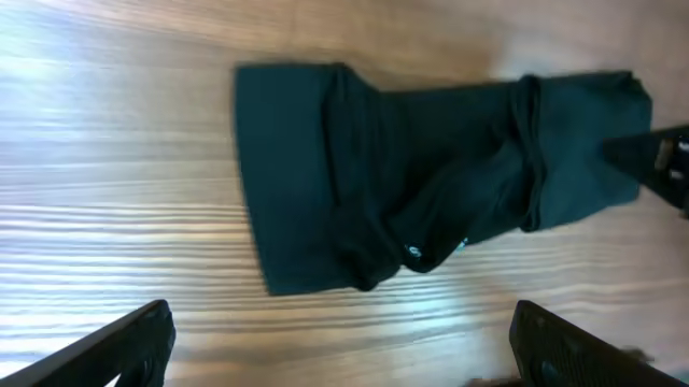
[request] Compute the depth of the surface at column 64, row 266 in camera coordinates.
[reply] 9.6 in.
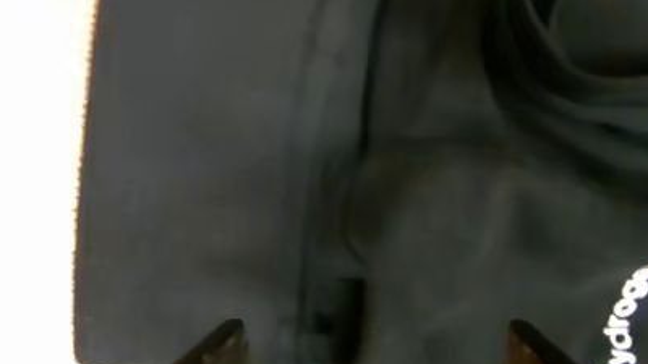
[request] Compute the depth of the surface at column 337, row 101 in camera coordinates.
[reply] 6.0 in.
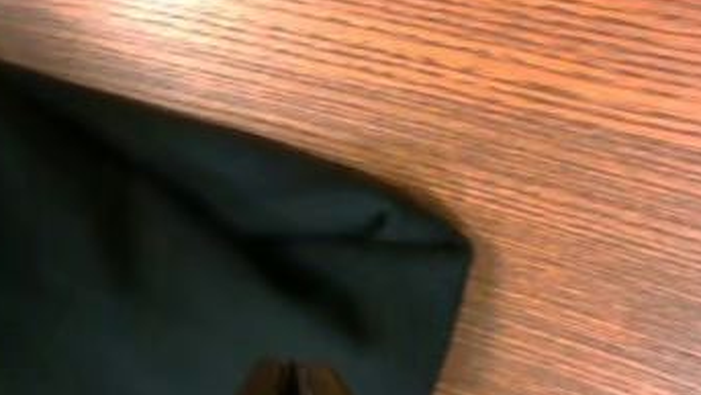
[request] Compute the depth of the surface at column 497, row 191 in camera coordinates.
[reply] 7.1 in.
